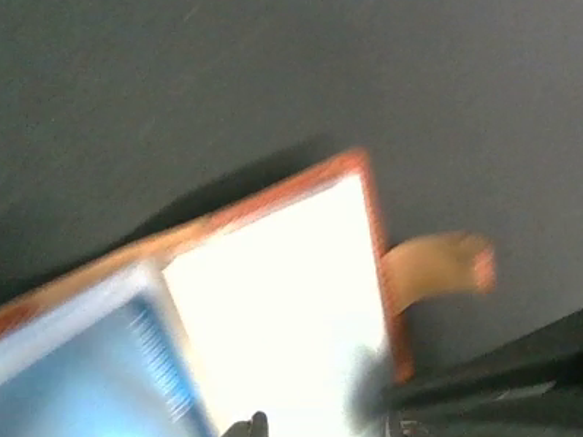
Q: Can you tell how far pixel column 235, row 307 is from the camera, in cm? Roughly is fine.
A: It's roughly 14 cm from the lens.
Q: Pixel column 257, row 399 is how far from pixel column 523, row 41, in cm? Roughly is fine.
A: It comes to 21 cm.
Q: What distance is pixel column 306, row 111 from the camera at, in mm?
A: Maybe 179 mm.
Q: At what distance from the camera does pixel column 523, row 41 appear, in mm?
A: I'd estimate 263 mm.
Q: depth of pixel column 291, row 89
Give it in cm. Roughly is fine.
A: 18 cm or so.
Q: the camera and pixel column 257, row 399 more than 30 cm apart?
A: No.
